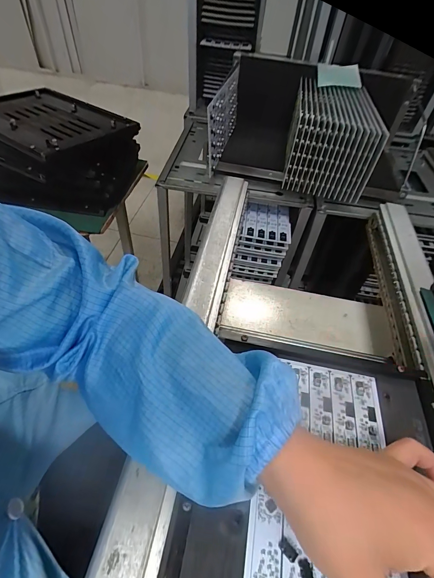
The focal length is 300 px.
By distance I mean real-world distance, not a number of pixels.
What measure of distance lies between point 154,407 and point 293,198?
1.673 ft

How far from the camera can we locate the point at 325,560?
0.171 meters

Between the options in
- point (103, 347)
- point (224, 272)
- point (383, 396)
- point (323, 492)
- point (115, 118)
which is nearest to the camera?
point (323, 492)

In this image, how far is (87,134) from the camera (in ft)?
2.057

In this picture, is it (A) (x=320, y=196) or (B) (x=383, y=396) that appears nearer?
(B) (x=383, y=396)

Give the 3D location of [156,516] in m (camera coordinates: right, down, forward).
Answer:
(-0.046, 0.174, 0.227)

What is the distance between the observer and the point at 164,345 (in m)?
0.248

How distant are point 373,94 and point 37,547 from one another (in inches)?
37.06

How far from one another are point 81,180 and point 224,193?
0.314 m

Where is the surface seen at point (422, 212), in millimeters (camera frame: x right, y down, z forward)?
(416, -154, 611)

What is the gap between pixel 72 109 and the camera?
0.674m

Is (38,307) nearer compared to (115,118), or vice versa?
(38,307)

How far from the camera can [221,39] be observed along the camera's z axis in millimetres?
737

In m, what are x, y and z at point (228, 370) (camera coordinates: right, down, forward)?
(0.009, 0.064, 0.235)

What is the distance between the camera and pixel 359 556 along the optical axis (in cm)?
16.6

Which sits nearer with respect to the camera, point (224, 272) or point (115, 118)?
point (224, 272)

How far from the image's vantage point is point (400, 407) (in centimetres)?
30.3

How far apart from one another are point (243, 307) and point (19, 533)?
15.39 inches

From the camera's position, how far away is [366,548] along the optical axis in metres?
0.165

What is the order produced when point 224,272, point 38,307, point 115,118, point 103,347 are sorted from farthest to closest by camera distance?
1. point 115,118
2. point 224,272
3. point 103,347
4. point 38,307

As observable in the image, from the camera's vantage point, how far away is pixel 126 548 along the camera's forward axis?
0.213m

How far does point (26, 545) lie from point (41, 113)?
0.769 meters

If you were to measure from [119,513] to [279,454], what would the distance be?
0.136 meters
